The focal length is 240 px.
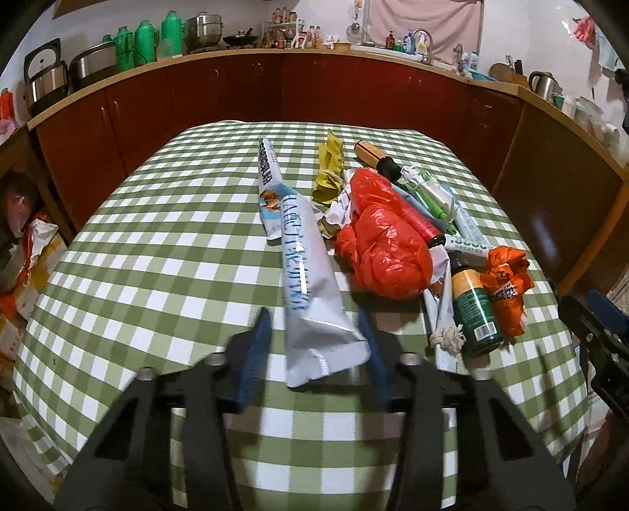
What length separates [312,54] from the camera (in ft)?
4.559

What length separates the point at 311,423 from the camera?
0.092m

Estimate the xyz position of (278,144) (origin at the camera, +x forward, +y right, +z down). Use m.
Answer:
(0.305, -0.050, -0.150)

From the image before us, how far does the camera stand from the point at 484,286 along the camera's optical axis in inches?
4.90

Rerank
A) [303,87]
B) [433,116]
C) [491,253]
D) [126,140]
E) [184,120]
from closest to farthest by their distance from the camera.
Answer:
[491,253] < [126,140] < [184,120] < [433,116] < [303,87]

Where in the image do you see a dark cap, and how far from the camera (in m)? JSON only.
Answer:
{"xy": [390, 169], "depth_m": 0.231}

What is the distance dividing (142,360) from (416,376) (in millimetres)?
137

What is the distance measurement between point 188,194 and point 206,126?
261mm

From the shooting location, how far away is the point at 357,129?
371 millimetres

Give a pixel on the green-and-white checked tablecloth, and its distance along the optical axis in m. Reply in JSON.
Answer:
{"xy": [157, 275], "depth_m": 0.144}

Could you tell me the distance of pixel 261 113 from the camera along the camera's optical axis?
5.234 ft

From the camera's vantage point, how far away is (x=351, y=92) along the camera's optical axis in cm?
152.0

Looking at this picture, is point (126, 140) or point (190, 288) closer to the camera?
point (190, 288)

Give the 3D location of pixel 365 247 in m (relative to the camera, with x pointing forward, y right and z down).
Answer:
(0.129, 0.027, -0.004)

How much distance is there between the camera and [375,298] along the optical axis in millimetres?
142

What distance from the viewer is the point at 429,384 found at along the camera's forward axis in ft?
0.207

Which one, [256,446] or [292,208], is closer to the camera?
[256,446]

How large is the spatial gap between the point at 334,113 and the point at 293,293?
1965mm

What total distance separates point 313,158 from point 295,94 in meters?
1.859
